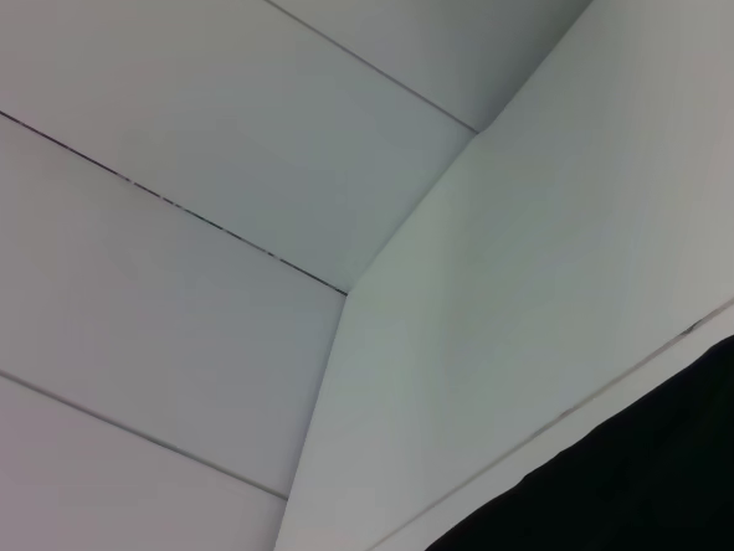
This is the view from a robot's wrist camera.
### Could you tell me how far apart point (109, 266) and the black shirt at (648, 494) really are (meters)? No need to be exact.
Somewhere around 0.91 m.

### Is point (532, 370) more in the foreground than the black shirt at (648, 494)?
No

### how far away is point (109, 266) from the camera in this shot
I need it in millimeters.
1130 mm.

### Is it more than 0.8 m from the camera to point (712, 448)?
No

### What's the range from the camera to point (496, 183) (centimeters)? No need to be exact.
About 90 cm from the camera.

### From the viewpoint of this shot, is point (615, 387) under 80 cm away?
Yes

